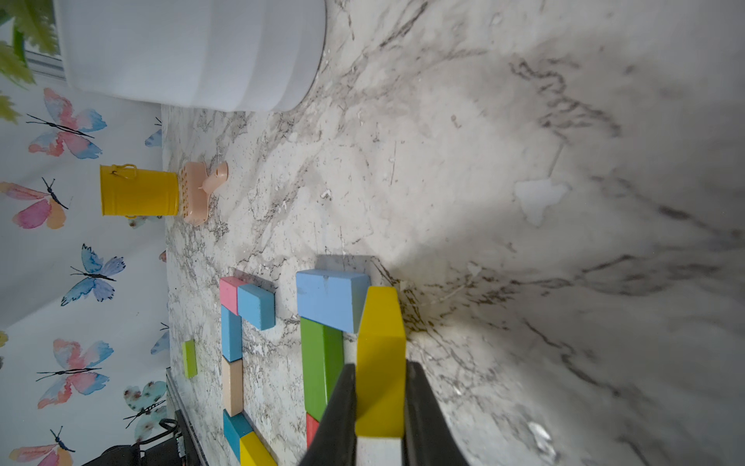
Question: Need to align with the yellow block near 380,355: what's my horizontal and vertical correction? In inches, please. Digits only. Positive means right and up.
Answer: (+0.1, +0.7)

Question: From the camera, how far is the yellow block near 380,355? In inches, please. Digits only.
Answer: 3.3

